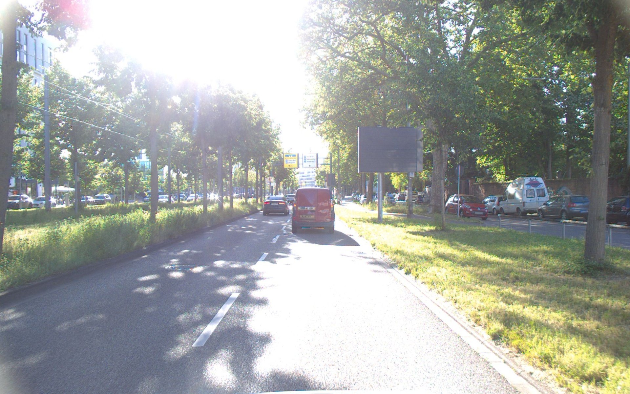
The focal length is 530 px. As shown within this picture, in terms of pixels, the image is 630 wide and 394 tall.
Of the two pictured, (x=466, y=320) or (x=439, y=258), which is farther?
(x=439, y=258)

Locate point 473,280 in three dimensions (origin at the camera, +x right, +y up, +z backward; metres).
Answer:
(2.60, -1.40, -8.98)

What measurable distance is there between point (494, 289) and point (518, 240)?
298 inches

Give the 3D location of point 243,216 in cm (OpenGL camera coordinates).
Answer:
(-495, -141, -3440)

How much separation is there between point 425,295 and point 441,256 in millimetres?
4060

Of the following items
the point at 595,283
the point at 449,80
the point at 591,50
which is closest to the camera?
the point at 595,283

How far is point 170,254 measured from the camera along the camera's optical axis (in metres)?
13.6

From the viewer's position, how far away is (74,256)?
10.1 m

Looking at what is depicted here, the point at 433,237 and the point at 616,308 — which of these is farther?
the point at 433,237

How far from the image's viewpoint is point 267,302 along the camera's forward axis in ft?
25.2

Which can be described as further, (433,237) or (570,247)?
(433,237)

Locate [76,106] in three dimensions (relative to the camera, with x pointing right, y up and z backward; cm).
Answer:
(-1682, 576, -3659)

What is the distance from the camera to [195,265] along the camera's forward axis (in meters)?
11.4

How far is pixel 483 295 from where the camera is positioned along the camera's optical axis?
24.7 feet

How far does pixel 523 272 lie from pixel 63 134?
119 ft

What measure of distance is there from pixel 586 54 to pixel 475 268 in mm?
4401

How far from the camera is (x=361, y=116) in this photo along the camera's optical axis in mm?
42007

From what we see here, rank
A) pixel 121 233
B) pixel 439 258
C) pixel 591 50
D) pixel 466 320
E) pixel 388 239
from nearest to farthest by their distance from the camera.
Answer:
pixel 466 320
pixel 591 50
pixel 439 258
pixel 121 233
pixel 388 239

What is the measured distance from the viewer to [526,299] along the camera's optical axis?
23.9ft

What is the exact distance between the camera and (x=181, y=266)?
11.4 metres

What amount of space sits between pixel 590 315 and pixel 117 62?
16280 millimetres

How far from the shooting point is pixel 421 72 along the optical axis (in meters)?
19.4

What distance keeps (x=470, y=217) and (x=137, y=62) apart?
19413mm
